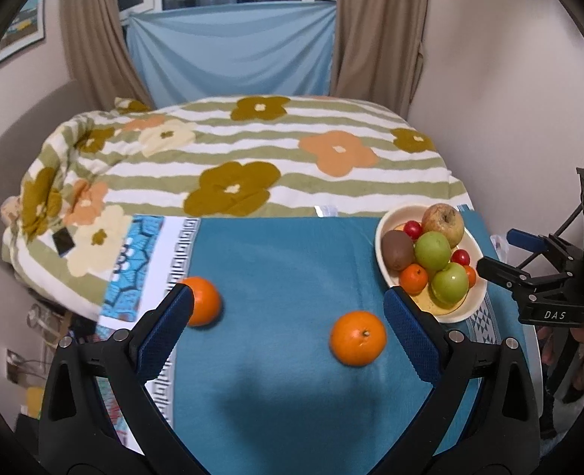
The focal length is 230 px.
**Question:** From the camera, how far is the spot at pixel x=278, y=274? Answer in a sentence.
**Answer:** The spot at pixel x=278, y=274 lies at roughly 11.6 inches from the camera.

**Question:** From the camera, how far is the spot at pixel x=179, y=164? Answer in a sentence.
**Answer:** The spot at pixel x=179, y=164 lies at roughly 28.1 inches from the camera.

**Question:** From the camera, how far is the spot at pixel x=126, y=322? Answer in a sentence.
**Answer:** The spot at pixel x=126, y=322 lies at roughly 9.1 inches from the camera.

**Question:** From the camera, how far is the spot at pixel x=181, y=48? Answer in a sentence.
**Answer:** The spot at pixel x=181, y=48 lies at roughly 36.3 inches from the camera.

